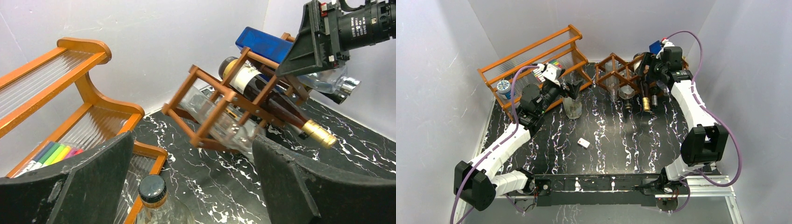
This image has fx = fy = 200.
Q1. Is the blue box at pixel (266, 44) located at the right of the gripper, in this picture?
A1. yes

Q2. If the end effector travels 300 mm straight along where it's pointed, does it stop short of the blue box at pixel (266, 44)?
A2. yes

